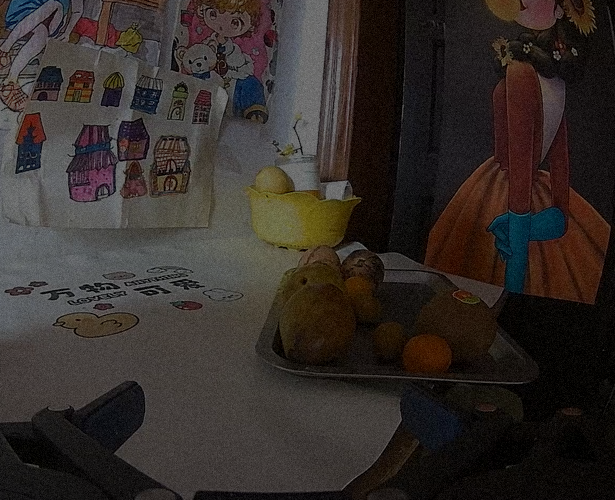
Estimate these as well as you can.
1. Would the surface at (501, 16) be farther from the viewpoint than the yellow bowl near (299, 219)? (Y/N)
Y
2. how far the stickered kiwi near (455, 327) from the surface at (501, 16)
1038 millimetres
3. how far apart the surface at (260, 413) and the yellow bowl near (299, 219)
473 millimetres
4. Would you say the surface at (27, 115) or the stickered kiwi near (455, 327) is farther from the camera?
The surface at (27, 115)
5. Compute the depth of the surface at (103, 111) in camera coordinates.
486 millimetres
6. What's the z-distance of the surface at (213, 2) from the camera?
604 millimetres
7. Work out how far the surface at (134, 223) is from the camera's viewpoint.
559 millimetres
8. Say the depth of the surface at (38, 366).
200 millimetres
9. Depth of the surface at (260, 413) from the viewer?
198 millimetres
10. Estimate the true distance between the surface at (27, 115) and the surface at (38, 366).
368 millimetres
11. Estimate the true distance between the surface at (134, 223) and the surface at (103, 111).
178 millimetres
